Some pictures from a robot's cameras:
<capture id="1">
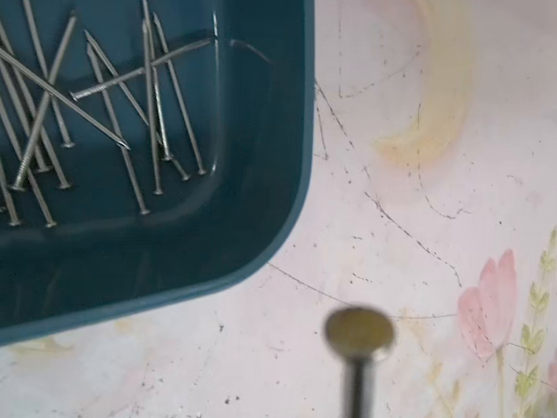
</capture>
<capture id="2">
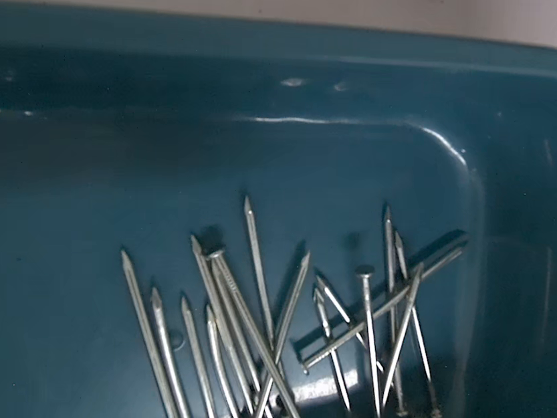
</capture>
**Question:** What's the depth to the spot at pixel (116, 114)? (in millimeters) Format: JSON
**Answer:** {"result_mm": 122}

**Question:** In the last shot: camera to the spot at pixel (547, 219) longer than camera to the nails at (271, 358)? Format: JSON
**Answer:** {"result": false}

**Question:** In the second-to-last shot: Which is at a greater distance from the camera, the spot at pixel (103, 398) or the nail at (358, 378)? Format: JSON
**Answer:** {"result": "spot at pixel (103, 398)"}

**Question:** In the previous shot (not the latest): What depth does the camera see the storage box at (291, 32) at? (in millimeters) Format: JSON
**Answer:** {"result_mm": 204}

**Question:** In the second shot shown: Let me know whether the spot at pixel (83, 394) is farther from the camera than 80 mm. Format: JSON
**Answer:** {"result": true}

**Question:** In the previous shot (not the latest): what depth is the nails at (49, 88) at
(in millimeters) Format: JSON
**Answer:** {"result_mm": 198}

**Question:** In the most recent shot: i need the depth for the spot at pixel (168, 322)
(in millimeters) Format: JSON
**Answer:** {"result_mm": 141}

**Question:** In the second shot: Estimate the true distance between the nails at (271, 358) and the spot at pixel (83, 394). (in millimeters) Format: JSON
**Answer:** {"result_mm": 54}

